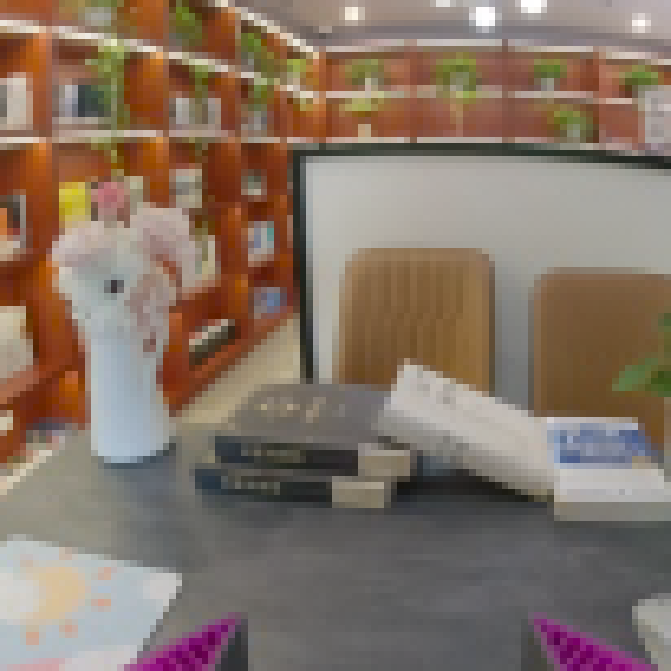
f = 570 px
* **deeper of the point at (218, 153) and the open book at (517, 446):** the point at (218, 153)
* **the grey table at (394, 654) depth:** 0.40 metres
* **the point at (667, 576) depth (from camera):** 0.44 metres
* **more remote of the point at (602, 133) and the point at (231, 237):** the point at (602, 133)
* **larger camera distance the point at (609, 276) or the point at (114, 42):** the point at (114, 42)
